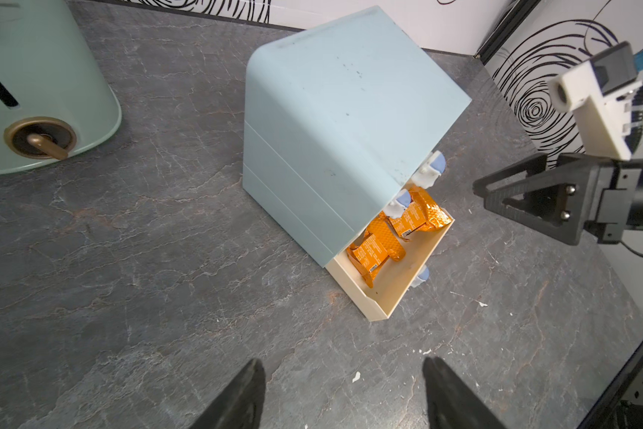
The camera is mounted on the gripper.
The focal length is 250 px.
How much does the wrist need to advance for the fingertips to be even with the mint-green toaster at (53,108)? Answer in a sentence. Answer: The along-axis distance from the fingertips to the mint-green toaster at (53,108) works out to 15.4 cm.
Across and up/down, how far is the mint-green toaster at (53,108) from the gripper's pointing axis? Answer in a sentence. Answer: In the gripper frame, pointing the fingers straight at the mint-green toaster at (53,108) calls for a shift of 22.9 cm to the left and 7.7 cm up.
